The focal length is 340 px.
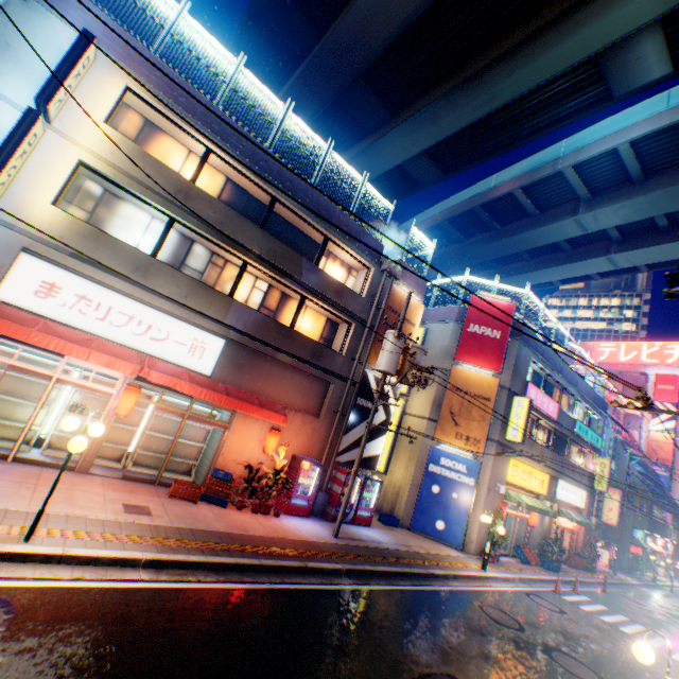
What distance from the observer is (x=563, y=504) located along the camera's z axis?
24.8 metres

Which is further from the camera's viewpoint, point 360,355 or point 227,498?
point 360,355

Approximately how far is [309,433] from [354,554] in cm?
484

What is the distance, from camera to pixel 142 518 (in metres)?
8.47

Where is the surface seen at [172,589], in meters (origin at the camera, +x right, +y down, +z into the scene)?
(-3.20, 4.78, 6.49)

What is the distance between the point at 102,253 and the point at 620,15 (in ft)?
76.0

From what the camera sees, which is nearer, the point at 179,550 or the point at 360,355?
the point at 179,550

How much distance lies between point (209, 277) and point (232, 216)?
7.98ft

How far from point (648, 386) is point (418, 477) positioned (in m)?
56.2

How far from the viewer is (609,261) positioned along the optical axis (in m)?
27.5

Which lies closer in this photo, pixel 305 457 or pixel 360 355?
pixel 305 457

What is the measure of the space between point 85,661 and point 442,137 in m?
28.2

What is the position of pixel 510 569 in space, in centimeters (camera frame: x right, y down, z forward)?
(843, 1130, 1670)

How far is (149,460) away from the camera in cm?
1255

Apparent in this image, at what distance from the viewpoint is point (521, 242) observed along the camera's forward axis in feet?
94.5

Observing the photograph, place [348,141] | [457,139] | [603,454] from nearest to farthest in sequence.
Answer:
[457,139] → [348,141] → [603,454]

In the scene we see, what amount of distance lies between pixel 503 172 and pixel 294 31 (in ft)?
59.7

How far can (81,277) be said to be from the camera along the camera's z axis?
1005 centimetres

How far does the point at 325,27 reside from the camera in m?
20.8

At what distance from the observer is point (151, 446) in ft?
41.3

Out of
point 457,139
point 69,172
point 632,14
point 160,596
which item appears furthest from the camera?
point 457,139

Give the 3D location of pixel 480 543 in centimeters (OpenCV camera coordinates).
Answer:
(719, 1044, 1736)

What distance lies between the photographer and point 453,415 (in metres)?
18.7
